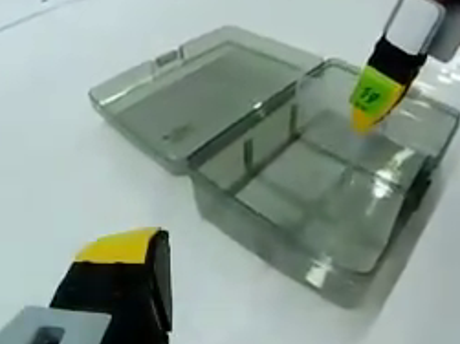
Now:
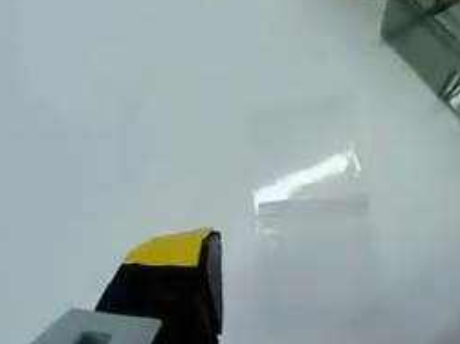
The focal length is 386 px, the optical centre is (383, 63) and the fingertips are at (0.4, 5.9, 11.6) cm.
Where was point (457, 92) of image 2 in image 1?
[276, 254]
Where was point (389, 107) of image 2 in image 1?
[220, 278]
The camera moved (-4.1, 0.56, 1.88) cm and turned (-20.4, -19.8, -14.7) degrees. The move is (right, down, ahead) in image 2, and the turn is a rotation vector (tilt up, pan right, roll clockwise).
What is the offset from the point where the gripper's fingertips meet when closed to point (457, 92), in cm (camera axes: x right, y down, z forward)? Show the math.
Same point in image 1: (276, 254)
Lens distortion: too large to triangulate
Depth by eye ≈ 19.1 cm
Right of the camera = (x − centre x) × depth / focal length = (457 − 383) × 19.1 / 386 = 3.7 cm
Down from the camera = (y − centre y) × depth / focal length = (92 − 63) × 19.1 / 386 = 1.4 cm
From the fingertips = (right, down, depth) − fingertips = (3.7, 1.4, 19.1) − (0.4, 5.9, 11.6) = (3.3, -4.5, 7.5) cm
Between the fingers? no
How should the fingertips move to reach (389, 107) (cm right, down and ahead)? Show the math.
Same point in image 1: (220, 278)
Lens distortion: too large to triangulate
Depth by eye ≈ 20.0 cm
Right of the camera = (x − centre x) × depth / focal length = (389 − 383) × 20.0 / 386 = 0.3 cm
Down from the camera = (y − centre y) × depth / focal length = (107 − 63) × 20.0 / 386 = 2.3 cm
From the fingertips = (right, down, depth) − fingertips = (0.3, 2.3, 20.0) − (0.4, 5.9, 11.6) = (-0.1, -3.6, 8.4) cm
Between the fingers? no
